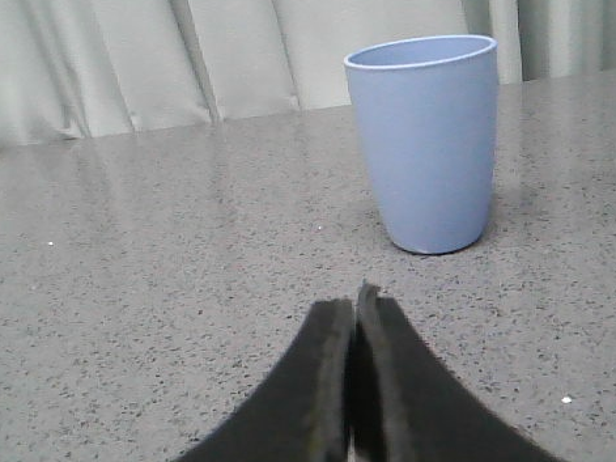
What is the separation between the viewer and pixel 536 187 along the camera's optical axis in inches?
15.71

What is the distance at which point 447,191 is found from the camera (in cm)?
31.9

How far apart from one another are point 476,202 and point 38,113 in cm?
54.7

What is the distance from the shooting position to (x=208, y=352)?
295 millimetres

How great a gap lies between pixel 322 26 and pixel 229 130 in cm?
14.5

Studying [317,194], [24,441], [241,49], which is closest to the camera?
[24,441]

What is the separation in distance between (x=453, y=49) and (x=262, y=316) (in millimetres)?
177

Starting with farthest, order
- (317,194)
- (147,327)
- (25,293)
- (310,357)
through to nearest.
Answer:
(317,194) → (25,293) → (147,327) → (310,357)

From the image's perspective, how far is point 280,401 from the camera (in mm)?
83

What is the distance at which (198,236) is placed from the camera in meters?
0.42

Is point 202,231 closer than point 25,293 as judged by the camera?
No

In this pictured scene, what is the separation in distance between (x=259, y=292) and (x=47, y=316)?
11.4 cm

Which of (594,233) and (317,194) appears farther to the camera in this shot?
(317,194)

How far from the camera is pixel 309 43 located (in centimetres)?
66.8

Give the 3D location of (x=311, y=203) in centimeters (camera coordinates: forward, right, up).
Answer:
(43.9, 0.3, 1.9)

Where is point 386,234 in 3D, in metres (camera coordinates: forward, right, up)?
(0.376, 0.046, -0.002)

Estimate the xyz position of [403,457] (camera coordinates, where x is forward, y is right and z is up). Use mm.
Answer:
(71, 10, -24)

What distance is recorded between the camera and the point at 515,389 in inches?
9.30

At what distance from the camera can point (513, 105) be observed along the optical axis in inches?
22.77

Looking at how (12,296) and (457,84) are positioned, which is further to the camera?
(12,296)

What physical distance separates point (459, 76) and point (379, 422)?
234 millimetres

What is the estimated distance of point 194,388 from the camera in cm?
27.3

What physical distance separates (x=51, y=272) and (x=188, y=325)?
0.426 ft
